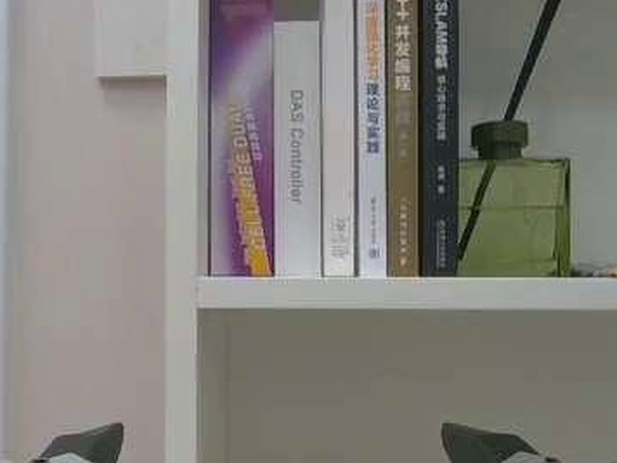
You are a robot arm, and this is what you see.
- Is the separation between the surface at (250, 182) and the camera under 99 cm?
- Yes.
